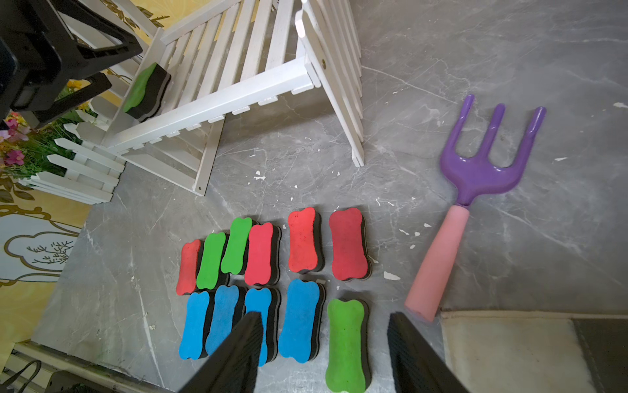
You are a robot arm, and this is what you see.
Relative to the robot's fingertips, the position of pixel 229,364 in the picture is lower.
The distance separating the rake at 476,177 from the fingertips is 21.0 centimetres.
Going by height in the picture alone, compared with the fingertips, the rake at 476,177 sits higher.
